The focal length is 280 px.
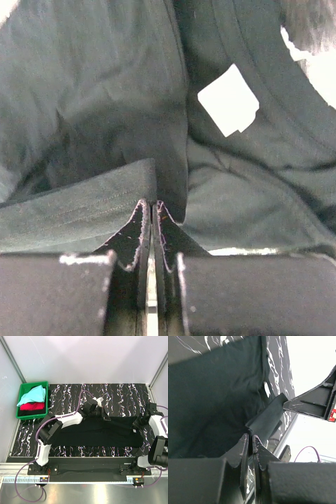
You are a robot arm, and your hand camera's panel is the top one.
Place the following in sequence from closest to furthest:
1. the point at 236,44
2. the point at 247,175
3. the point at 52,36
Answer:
the point at 236,44, the point at 52,36, the point at 247,175

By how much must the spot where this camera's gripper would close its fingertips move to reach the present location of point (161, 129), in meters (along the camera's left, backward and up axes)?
(-0.004, -0.048, 0.048)

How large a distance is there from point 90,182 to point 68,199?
0.03 metres

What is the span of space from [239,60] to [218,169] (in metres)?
0.08

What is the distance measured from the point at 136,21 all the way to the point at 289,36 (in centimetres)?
8.4

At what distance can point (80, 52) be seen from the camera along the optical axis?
7.15 inches

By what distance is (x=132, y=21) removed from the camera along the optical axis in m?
0.16

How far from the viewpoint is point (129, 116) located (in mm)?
198

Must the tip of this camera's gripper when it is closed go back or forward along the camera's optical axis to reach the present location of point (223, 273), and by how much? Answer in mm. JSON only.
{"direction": "back", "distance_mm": 114}

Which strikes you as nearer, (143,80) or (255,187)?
(143,80)

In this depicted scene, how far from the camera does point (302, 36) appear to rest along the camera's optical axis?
0.15 meters

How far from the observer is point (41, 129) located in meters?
0.24

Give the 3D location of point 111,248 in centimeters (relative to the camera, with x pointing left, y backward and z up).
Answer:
(1.7, -8.2, -2.4)

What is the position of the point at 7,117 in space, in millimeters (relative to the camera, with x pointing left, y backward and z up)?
(145, -239, 46)

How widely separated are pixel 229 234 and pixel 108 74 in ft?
0.54

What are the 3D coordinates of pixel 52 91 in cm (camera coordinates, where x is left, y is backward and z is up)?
(9.1, -21.1, 6.0)

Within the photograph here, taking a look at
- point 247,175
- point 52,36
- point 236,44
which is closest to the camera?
point 236,44

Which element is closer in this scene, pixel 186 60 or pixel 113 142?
pixel 186 60

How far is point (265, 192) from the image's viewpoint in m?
0.21

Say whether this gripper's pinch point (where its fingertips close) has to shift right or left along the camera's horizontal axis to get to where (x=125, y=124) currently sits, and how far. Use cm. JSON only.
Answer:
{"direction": "left", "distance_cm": 2.3}

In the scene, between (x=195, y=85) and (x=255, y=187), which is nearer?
(x=195, y=85)

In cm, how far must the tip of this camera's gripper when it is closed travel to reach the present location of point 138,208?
2.2

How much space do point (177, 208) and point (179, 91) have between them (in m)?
0.08

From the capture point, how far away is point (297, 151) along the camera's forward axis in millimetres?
187

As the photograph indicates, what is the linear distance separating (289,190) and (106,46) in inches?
6.37

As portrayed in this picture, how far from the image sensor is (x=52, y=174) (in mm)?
270

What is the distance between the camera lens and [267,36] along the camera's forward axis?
14.9cm
